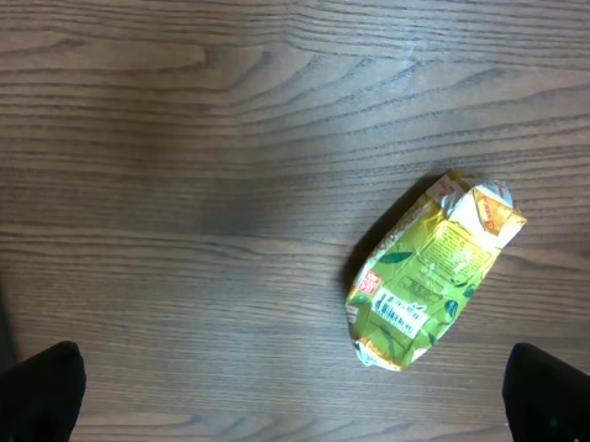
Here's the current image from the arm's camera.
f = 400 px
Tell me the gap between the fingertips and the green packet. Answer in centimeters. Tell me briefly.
Distance from the claw tips to the green packet is estimated at 17.3 centimeters.
